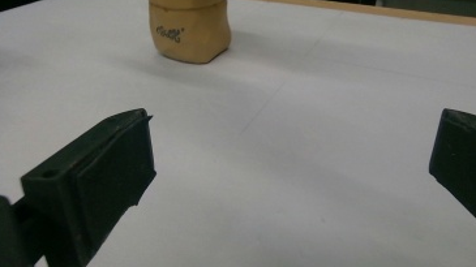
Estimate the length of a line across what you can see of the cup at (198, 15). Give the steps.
Real span ~ 7.8 cm
Endpoints: (149, 19), (225, 14)
Span in pixels = sqrt((225 - 149)**2 + (19 - 14)**2) = 76 px
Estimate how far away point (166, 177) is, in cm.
17.6
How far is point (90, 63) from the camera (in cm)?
30.4
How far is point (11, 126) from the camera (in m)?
0.223
